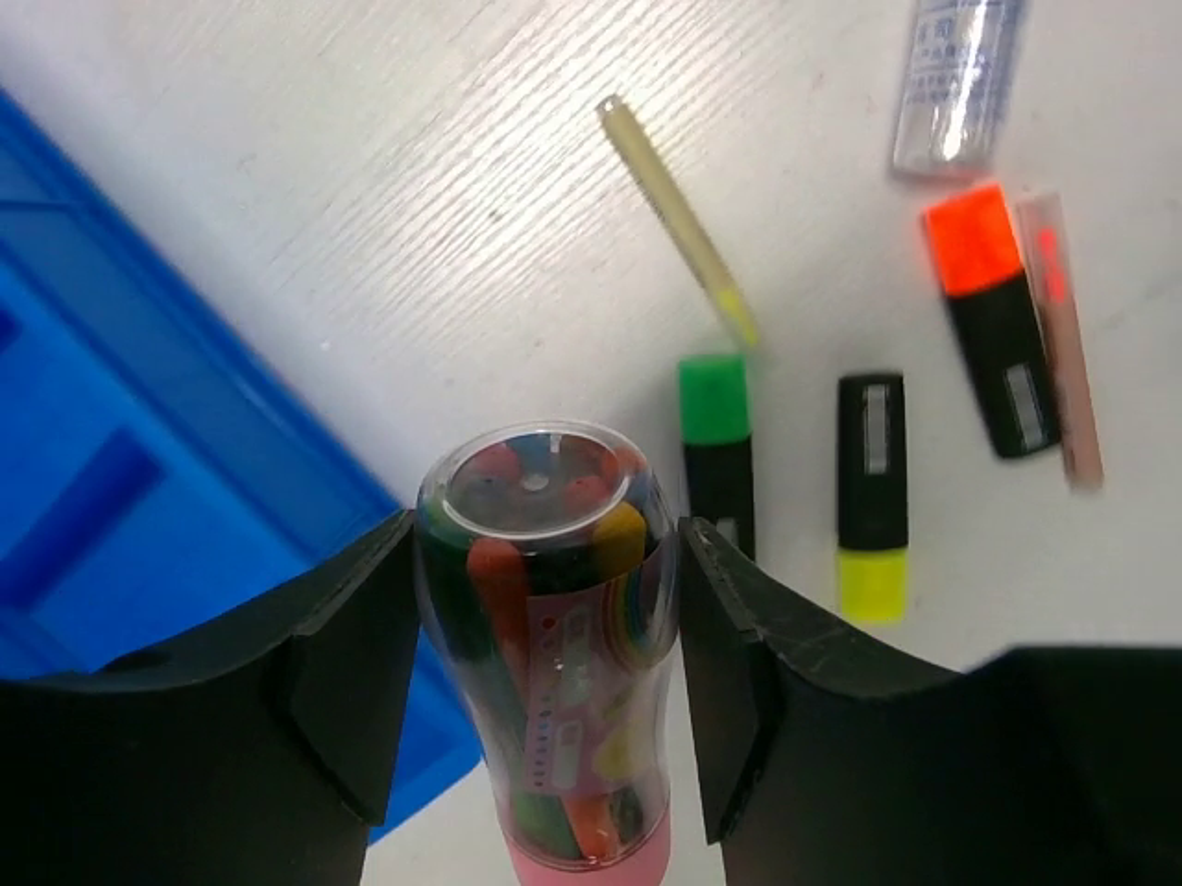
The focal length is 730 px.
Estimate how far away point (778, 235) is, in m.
0.275
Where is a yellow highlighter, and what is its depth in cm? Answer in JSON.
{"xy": [617, 119], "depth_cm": 26.6}
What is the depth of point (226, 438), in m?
0.254
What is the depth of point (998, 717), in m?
0.040
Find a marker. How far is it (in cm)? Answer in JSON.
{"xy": [970, 231], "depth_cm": 25.5}
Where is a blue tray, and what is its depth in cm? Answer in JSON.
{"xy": [154, 530], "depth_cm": 33.7}
